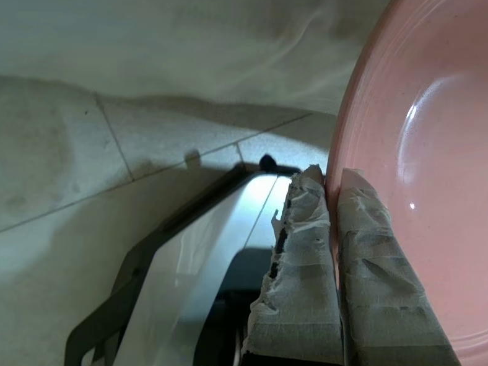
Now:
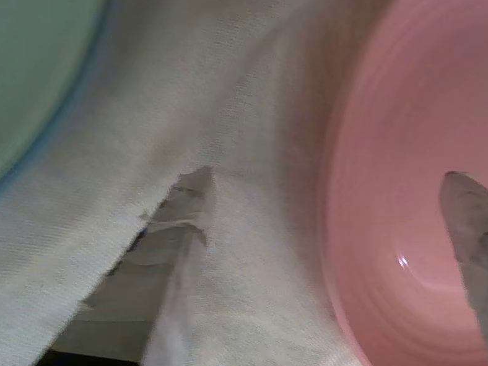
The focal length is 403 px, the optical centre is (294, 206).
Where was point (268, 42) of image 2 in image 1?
out of view
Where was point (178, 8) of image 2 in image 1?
out of view
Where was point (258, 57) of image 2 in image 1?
out of view
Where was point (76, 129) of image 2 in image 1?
out of view
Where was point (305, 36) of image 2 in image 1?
out of view
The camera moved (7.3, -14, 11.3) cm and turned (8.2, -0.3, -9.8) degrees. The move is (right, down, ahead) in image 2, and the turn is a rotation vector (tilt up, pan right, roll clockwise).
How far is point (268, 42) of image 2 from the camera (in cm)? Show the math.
In image 1: out of view, so can't triangulate
Estimated depth ≈ 11.4 cm
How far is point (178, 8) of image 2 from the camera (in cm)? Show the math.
In image 1: out of view, so can't triangulate
Estimated depth ≈ 10.4 cm
